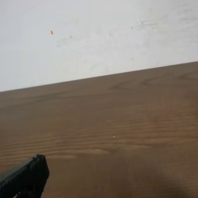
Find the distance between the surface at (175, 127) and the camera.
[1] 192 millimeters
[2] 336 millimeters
[2] 336 millimeters
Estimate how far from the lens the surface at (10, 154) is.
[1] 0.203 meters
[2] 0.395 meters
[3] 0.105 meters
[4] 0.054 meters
[2] 0.395 meters
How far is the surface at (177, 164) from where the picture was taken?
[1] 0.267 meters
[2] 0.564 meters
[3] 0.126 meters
[1] 0.267 meters
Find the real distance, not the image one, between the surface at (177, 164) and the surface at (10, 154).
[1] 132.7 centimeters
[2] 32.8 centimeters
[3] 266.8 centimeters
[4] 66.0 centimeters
[2] 32.8 centimeters
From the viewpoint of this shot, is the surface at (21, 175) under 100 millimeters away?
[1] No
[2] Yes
[2] Yes
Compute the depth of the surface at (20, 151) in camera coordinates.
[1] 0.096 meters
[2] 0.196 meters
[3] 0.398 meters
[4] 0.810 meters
[3] 0.398 meters
